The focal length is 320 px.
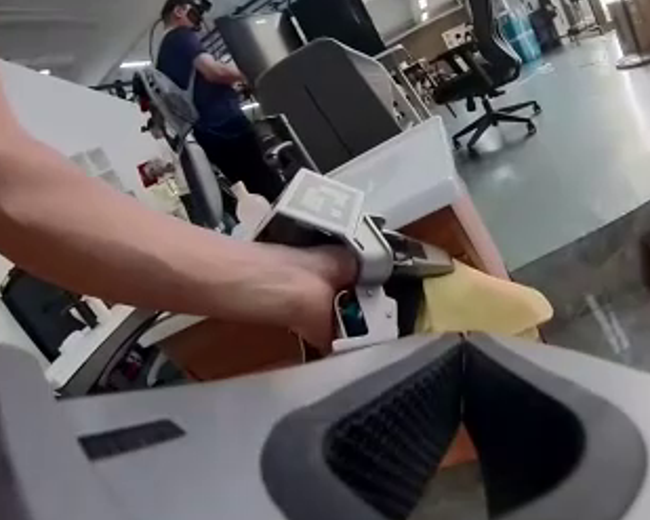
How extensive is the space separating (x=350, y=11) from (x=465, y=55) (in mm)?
644

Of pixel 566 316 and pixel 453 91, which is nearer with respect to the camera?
pixel 566 316

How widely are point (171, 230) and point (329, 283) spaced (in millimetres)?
119

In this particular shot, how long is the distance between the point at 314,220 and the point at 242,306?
0.08 m

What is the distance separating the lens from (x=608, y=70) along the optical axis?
134.9 centimetres

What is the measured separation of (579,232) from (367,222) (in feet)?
2.43

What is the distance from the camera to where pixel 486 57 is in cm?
131.9

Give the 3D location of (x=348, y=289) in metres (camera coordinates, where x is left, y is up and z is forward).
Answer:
(-0.018, -0.024, 0.264)

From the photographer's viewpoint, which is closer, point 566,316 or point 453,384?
point 453,384

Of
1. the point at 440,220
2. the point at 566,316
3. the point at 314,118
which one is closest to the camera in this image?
the point at 440,220

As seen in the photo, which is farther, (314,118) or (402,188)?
(314,118)

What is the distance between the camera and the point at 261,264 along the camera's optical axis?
0.24 m

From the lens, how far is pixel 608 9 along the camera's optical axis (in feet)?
4.17

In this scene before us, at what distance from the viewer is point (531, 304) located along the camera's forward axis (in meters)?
0.31

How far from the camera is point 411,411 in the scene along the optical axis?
90mm

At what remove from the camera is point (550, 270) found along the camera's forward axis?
2.394 ft

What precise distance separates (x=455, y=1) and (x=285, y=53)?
497.2 cm

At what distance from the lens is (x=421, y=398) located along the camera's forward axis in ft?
0.30

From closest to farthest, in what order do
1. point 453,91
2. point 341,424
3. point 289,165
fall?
point 341,424
point 289,165
point 453,91

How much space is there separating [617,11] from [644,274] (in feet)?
7.49

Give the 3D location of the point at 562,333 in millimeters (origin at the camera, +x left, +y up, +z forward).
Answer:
(-687, -271, 802)

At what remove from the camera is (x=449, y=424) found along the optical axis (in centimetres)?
10.7

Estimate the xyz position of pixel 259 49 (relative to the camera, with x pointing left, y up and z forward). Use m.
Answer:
(0.362, 0.901, 1.310)
